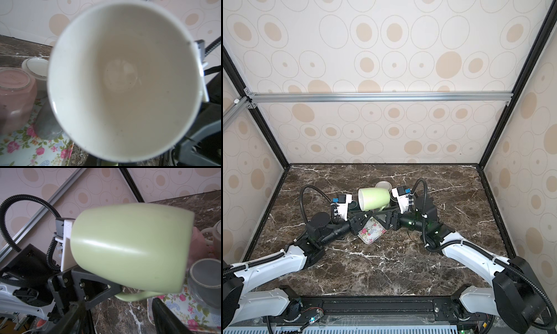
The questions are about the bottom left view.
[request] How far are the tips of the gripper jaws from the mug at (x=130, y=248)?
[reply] Roughly 2.3 inches.
